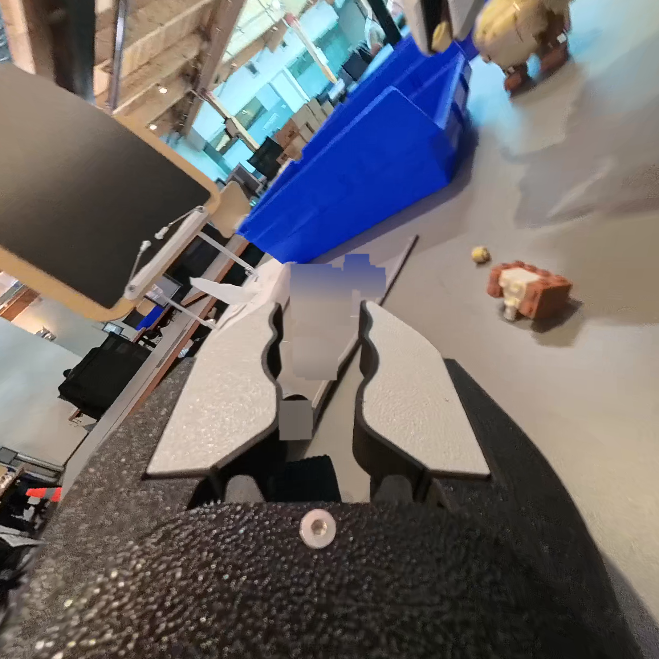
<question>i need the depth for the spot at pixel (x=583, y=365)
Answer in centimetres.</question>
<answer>12.3 centimetres.</answer>
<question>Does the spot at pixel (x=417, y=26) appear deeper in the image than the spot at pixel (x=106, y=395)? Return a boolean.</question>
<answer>False</answer>
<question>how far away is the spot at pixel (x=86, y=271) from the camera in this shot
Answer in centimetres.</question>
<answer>46.6 centimetres.</answer>
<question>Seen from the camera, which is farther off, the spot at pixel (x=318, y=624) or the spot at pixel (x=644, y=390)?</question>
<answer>The spot at pixel (x=644, y=390).</answer>
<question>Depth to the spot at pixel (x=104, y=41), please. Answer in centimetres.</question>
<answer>356.7 centimetres.</answer>
